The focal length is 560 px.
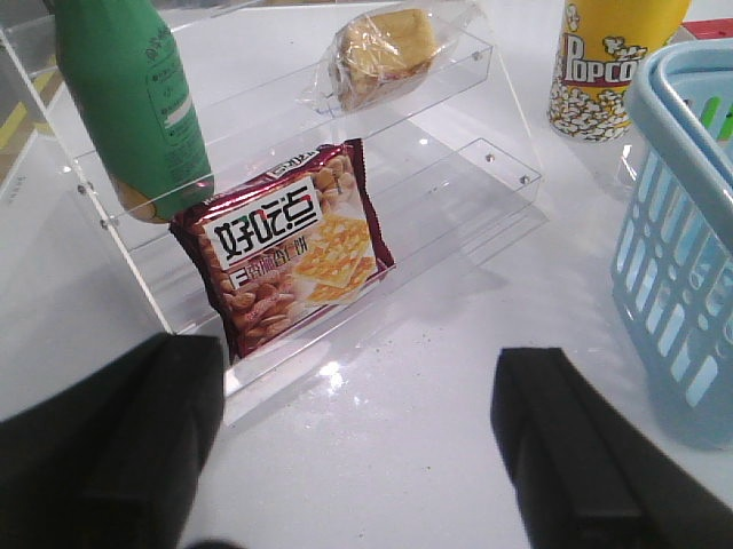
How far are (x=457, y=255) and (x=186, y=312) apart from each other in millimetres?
233

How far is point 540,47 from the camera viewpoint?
0.730 metres

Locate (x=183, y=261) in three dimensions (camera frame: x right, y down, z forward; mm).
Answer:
(-161, 11, 492)

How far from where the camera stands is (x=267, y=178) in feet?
1.252

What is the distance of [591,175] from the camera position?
1.819 feet

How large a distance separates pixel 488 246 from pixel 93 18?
342 millimetres

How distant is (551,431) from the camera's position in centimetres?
8.5

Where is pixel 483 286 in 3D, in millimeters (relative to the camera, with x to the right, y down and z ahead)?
(97, 31, 466)

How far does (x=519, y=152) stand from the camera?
0.584 meters

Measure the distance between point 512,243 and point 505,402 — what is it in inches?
16.08

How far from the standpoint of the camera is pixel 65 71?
311 mm

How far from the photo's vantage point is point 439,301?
45.6 cm

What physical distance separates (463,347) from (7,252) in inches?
16.13

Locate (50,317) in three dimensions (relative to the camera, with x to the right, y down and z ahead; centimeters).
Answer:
(-25.5, 5.5, 45.7)

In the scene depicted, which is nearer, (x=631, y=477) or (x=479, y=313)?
(x=631, y=477)

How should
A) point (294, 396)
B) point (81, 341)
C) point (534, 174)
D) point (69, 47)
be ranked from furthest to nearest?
point (534, 174) > point (81, 341) > point (294, 396) > point (69, 47)

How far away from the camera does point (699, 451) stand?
14.39 inches

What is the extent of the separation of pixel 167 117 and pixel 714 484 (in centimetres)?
40.3

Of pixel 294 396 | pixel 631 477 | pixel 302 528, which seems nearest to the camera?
pixel 631 477

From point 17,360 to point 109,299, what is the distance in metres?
0.078

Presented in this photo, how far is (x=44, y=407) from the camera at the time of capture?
8.2cm

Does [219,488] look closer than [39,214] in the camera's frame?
Yes

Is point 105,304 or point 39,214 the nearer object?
point 105,304
